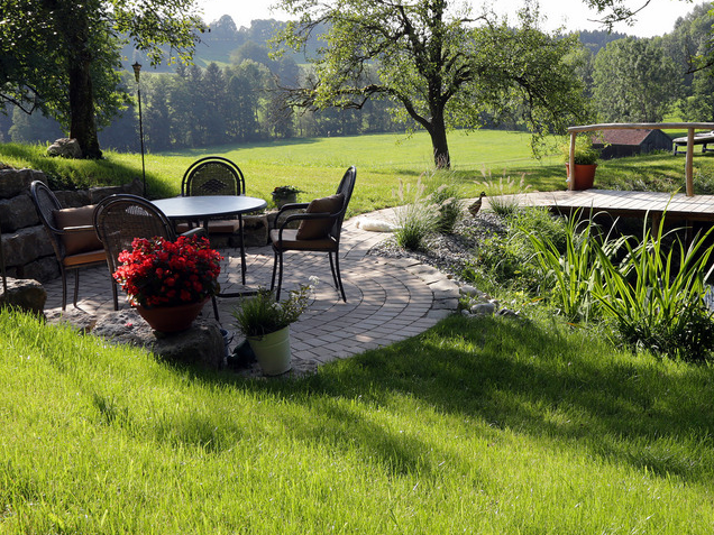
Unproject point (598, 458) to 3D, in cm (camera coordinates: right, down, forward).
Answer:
(118, 93, 311)

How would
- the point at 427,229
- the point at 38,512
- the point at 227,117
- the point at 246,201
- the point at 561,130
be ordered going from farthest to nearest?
the point at 227,117 > the point at 561,130 > the point at 427,229 > the point at 246,201 > the point at 38,512

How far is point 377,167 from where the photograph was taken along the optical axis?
21143mm

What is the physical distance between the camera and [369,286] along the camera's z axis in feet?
20.7

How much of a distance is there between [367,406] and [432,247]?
13.6 ft

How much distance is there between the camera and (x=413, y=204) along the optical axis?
8107 millimetres

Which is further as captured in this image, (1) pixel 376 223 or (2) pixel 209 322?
(1) pixel 376 223

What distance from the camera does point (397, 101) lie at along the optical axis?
21.1 metres

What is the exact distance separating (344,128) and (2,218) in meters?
62.1

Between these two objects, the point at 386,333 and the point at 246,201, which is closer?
the point at 386,333

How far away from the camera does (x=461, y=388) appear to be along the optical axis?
4.13 metres

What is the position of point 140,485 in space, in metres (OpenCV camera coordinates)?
(-0.73, 0.76, 2.58)

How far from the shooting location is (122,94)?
22110 millimetres

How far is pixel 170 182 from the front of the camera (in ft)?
39.1

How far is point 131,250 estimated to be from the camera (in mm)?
4722

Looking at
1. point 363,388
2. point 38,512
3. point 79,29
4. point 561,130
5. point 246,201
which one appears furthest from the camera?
point 561,130

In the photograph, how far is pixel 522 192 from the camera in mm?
11598

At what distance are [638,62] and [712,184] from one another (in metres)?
46.7

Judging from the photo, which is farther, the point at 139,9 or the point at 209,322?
the point at 139,9

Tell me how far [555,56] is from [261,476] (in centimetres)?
1823

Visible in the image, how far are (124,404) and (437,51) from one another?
17589 millimetres

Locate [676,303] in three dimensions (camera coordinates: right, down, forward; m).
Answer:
(2.54, 0.30, 4.87)

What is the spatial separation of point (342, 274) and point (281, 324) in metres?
2.57
